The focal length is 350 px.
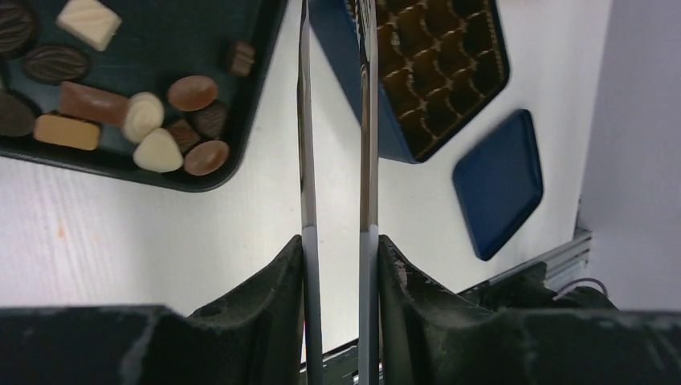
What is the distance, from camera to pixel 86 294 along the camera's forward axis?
26.5cm

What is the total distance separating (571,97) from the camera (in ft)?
1.990

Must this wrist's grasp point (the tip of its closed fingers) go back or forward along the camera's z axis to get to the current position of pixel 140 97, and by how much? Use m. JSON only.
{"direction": "forward", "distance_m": 0.098}

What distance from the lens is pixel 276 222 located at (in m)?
0.343

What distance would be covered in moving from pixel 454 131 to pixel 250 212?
228 mm

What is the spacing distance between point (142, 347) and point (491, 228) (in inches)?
22.63

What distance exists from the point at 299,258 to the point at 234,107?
0.717 feet

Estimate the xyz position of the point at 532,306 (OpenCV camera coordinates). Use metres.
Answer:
(0.310, 0.188, 0.571)

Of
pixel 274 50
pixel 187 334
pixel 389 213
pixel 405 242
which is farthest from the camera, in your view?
pixel 405 242

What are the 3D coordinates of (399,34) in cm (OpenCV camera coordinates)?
(5.0, -15.0, 32.3)

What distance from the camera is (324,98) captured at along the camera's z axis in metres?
0.342

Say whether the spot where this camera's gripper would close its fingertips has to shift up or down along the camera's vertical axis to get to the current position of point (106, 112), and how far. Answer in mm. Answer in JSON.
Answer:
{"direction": "up", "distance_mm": 74}

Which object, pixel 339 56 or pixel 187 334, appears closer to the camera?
pixel 187 334

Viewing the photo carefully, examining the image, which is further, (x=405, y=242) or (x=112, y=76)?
(x=405, y=242)

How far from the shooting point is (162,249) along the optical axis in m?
0.289

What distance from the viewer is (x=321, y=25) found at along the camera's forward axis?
0.305 metres

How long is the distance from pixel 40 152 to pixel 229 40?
0.504 ft

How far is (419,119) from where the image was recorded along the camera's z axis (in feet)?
1.191

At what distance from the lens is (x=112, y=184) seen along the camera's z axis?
25.9 cm

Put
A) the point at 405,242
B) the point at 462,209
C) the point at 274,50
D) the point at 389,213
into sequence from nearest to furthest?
the point at 274,50 < the point at 389,213 < the point at 405,242 < the point at 462,209

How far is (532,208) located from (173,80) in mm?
575

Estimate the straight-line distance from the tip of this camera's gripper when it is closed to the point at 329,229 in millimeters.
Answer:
232

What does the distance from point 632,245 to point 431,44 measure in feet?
2.294

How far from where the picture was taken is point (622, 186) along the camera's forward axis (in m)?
0.722

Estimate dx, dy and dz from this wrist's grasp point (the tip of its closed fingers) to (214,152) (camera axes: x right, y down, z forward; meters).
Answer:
(-0.104, -0.052, 0.130)

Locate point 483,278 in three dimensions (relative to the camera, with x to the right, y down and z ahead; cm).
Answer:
(22.9, 14.1, 57.4)

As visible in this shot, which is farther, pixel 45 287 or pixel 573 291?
pixel 573 291
